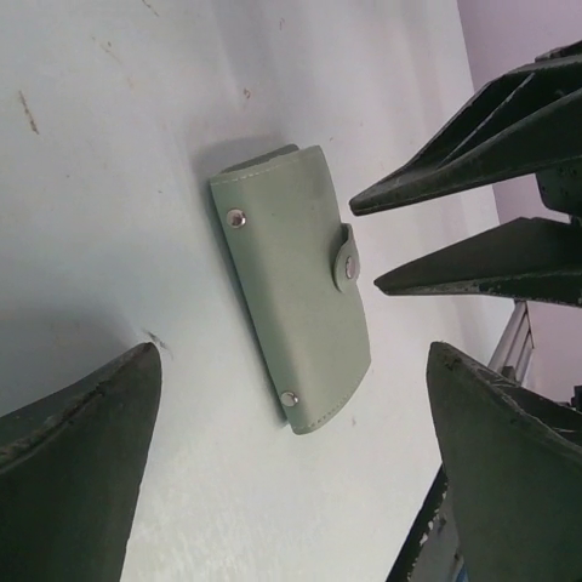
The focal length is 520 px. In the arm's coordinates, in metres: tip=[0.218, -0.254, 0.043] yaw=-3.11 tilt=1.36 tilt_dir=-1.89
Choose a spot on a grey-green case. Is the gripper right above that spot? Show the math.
Grey-green case: at (286, 233)
Where the gripper would land: (190, 366)
Offset right in the image ≈ 0.028 m
Offset up in the image ≈ 0.052 m
Image right, in the arm's axes = (cos(yaw), sin(yaw)) = (cos(-3.11), sin(-3.11)) = (-1.000, -0.032)
Image up, in the arm's axes = (-sin(yaw), cos(yaw)) = (0.032, -1.000)
Move = offset right · image right + offset up · image up = 0.028 · (-1.000, -0.032) + 0.052 · (0.032, -1.000) = (-0.026, -0.053) m
New position = tip + move = (0.218, -0.254) + (-0.026, -0.053) = (0.192, -0.307) m
Distance to move = √((-0.026)² + (-0.053)²) = 0.059 m
Lined up (within 0.02 m)? 0.059 ≥ 0.02, so no
